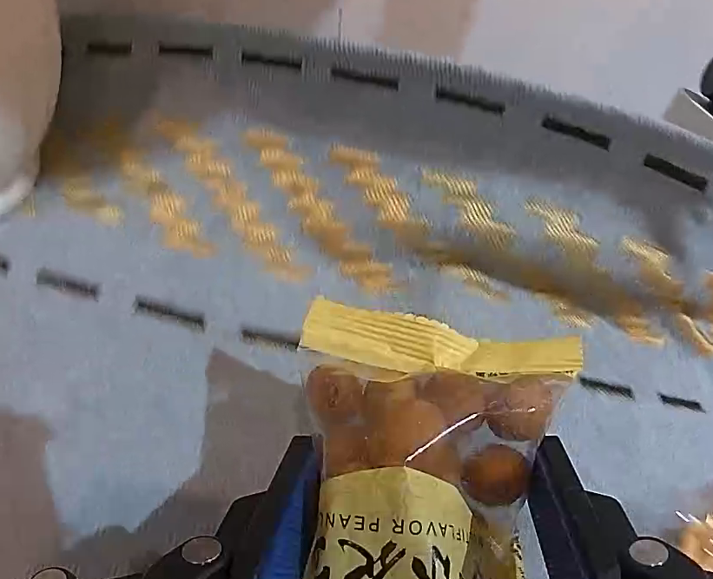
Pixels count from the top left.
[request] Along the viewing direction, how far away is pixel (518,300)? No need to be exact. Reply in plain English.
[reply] Pixel (518,300) appears at a camera distance of 8 in.
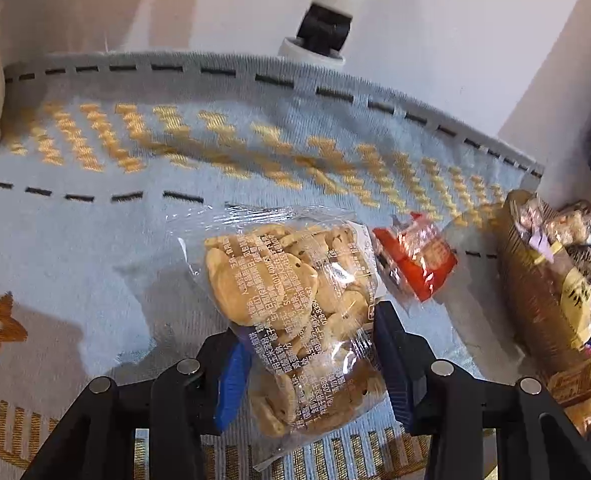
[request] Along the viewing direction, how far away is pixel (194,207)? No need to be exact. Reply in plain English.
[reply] Pixel (194,207) appears at a camera distance of 7 in.
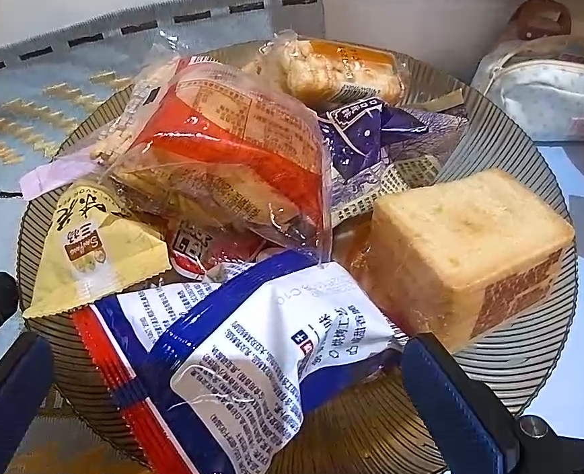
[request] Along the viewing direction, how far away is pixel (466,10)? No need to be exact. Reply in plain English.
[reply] Pixel (466,10) appears at a camera distance of 13 in.
